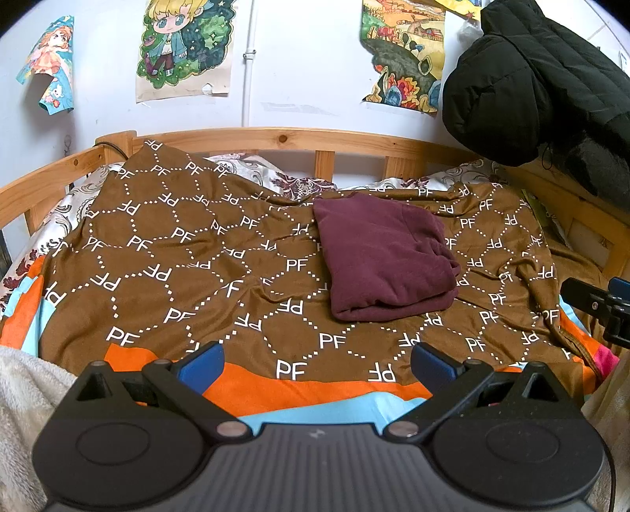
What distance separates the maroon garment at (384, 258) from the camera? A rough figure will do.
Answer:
Somewhere near 41 cm.
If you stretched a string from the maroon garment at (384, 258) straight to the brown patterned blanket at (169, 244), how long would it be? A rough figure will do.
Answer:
approx 32 cm
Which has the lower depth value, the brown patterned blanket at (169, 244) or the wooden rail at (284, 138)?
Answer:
The brown patterned blanket is closer to the camera.
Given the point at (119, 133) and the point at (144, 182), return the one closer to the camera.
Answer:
The point at (144, 182) is closer.
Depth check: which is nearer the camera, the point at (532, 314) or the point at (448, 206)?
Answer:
Pretty sure it's the point at (532, 314).
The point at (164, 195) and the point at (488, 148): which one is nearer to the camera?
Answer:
The point at (164, 195) is closer to the camera.
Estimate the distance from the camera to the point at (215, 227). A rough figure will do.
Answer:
Somewhere near 48 cm.
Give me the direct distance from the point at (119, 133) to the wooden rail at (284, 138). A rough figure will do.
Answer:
Around 42 cm, point to point.
